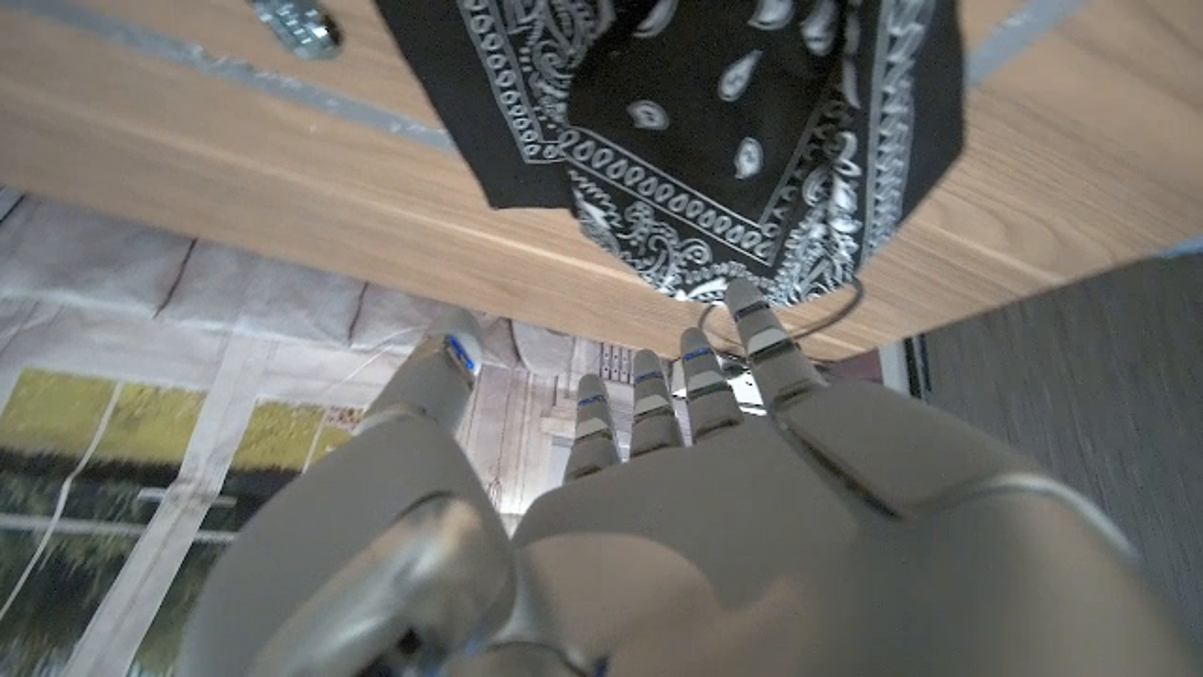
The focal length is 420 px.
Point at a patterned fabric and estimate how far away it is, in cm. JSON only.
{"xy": [734, 128], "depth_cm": 21.3}
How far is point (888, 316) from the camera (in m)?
0.397
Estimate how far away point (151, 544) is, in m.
0.371
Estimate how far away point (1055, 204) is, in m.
0.258
